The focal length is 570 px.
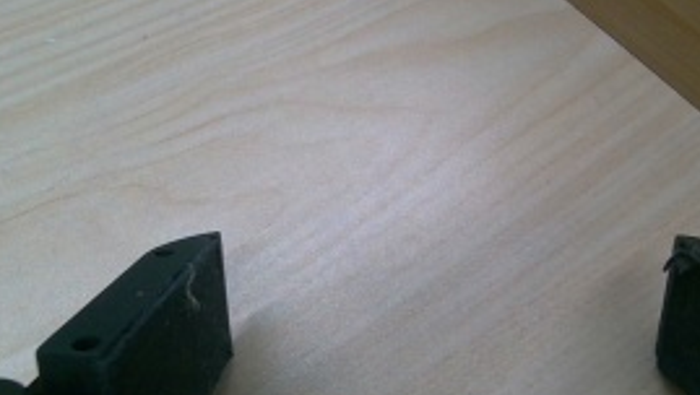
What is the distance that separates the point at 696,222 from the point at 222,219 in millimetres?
97

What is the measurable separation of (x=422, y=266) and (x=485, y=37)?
2.56 inches

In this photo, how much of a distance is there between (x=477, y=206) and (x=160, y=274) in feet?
0.21

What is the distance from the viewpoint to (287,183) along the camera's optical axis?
0.399 ft

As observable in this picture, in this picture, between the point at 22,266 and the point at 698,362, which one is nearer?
the point at 698,362

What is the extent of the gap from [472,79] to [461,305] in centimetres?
5.7

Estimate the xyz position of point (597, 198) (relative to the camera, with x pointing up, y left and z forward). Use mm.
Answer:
(0, -51, 113)

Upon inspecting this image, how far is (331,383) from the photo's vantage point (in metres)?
0.10

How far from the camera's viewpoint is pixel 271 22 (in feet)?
0.49

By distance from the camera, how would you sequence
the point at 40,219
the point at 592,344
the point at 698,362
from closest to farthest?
the point at 698,362
the point at 592,344
the point at 40,219

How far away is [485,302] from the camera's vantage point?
0.10 m

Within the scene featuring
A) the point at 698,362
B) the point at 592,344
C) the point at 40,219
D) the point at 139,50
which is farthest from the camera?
the point at 139,50

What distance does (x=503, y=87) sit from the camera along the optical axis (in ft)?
0.43

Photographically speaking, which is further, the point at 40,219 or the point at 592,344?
the point at 40,219

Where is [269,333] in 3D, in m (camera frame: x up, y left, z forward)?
(-0.025, 0.015, 0.104)

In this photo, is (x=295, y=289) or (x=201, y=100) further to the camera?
(x=201, y=100)

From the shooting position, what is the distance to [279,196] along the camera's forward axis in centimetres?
12.0

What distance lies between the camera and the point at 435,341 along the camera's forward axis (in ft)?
0.33

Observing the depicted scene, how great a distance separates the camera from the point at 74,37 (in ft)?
0.50

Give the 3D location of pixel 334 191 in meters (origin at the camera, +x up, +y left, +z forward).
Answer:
(0.001, 0.003, 0.120)

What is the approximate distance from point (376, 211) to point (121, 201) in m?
0.05

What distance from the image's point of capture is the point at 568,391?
93 millimetres

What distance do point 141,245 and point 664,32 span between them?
4.77 inches
